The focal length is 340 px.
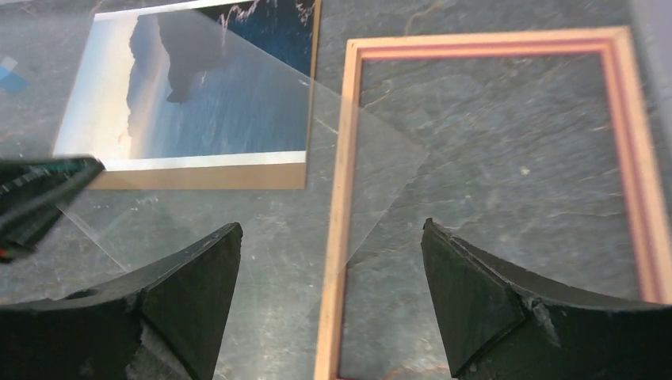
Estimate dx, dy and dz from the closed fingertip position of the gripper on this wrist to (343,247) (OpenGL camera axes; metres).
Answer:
(0.012, -0.047, -0.242)

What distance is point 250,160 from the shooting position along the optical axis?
450mm

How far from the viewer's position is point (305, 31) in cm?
50.1

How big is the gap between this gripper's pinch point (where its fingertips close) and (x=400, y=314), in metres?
0.26

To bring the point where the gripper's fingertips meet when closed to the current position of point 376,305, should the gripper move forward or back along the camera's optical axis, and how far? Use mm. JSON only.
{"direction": "forward", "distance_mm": 223}

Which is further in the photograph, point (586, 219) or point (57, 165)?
point (586, 219)

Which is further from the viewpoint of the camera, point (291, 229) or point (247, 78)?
point (247, 78)

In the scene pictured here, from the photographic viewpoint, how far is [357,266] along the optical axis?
389 millimetres

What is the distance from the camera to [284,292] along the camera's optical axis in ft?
1.29

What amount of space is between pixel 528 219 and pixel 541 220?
0.01m

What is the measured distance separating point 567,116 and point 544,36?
11.0 centimetres

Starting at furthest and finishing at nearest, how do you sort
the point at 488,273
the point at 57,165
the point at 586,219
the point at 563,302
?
the point at 586,219 → the point at 57,165 → the point at 488,273 → the point at 563,302

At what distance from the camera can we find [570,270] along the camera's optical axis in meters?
0.35

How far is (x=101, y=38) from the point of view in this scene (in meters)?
0.57

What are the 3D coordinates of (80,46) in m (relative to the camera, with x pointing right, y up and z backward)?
(-0.434, 0.248, -0.580)

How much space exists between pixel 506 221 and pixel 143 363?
1.253ft

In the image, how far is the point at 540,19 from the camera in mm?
448

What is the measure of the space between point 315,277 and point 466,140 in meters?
0.24

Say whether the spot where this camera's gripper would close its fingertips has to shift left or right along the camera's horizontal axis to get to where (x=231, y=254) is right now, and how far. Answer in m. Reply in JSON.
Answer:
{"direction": "left", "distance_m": 0.038}

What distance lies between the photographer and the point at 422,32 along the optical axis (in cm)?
47.2

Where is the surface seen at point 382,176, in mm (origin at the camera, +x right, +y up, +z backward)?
(58, 17, -417)

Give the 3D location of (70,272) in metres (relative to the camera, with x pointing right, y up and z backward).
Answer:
(-0.350, -0.108, -0.450)

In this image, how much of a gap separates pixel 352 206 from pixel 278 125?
15.1 centimetres

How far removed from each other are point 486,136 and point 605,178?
13.1 cm

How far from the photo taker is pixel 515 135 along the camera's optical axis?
40.4cm

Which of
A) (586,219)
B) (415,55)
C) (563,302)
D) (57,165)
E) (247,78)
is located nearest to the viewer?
(563,302)
